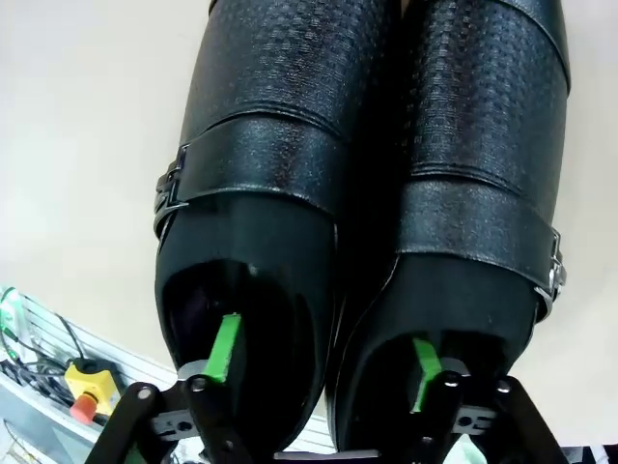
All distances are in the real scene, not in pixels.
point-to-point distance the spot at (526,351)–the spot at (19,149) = 40 cm
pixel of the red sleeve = not in frame
